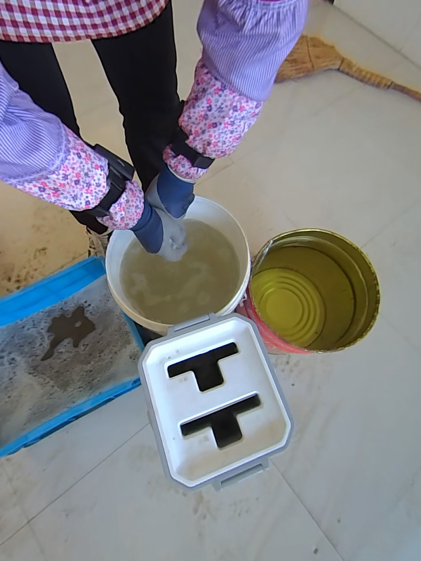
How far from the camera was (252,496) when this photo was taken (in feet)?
2.301

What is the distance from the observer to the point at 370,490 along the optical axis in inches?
28.31

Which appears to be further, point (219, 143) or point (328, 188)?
point (328, 188)

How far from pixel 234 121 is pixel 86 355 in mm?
658

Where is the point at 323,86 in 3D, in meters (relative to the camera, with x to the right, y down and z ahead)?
(0.575, -0.990, 1.297)

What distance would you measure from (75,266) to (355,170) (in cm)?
143.2

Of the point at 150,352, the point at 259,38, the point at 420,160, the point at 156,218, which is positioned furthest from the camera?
the point at 420,160

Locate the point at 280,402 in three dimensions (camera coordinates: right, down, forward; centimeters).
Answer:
(10.8, 18.7, 39.0)

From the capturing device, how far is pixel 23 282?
88.0 centimetres

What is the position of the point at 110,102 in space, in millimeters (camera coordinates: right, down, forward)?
(-628, -1115, 1595)

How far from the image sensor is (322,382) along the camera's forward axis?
2.650ft

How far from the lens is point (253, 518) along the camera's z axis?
2.256 feet

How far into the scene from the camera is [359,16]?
1.365 m

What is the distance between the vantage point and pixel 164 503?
684mm

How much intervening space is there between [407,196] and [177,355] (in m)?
1.390

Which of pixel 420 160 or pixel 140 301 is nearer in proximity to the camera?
pixel 140 301

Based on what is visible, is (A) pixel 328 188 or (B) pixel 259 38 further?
(A) pixel 328 188

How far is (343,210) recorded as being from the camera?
1.292 metres

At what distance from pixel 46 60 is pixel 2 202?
2.204 ft

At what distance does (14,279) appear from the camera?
88.1 cm

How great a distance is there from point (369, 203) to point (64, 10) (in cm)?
133.0

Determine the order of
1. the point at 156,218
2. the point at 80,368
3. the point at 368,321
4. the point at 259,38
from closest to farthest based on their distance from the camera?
the point at 259,38 → the point at 156,218 → the point at 368,321 → the point at 80,368

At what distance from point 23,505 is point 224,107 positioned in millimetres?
1030
